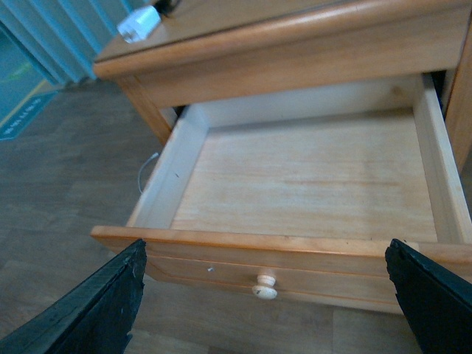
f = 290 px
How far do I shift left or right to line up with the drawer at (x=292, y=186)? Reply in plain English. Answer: From here, 2.7 in to the right.
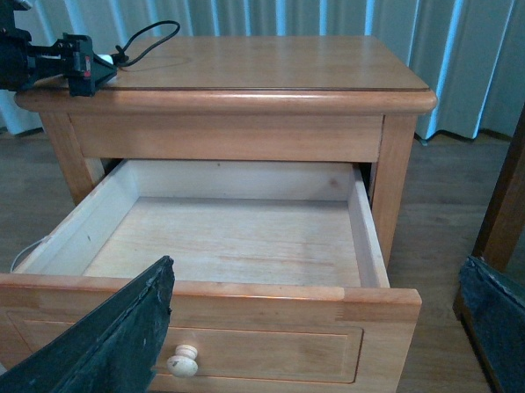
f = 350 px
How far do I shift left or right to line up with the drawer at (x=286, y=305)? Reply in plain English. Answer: From here, 0.2 in to the left.
